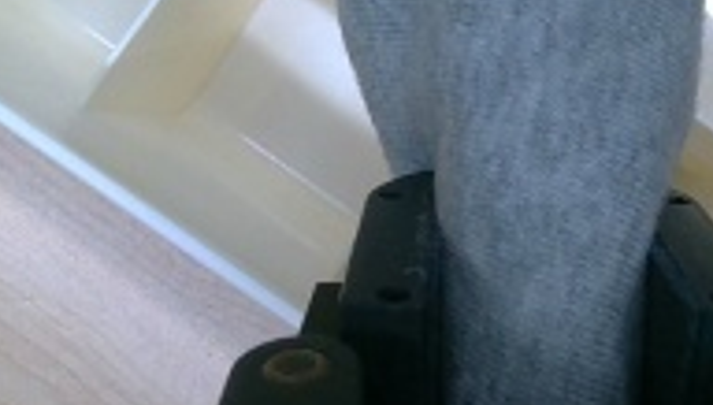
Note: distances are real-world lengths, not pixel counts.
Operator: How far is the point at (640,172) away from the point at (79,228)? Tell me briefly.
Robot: Roughly 16.3 centimetres in a straight line.
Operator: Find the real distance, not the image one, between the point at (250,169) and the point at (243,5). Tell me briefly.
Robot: 3.8 centimetres or so.
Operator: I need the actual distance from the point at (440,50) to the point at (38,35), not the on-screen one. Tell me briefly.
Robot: Approximately 13.4 centimetres.
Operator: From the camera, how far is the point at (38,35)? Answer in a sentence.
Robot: The camera is 19.2 centimetres from the point at (38,35).
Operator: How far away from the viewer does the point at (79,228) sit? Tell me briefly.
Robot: 21.2 centimetres.
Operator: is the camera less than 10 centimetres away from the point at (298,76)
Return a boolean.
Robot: false
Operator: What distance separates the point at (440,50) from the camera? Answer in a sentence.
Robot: I'd say 8.6 centimetres.
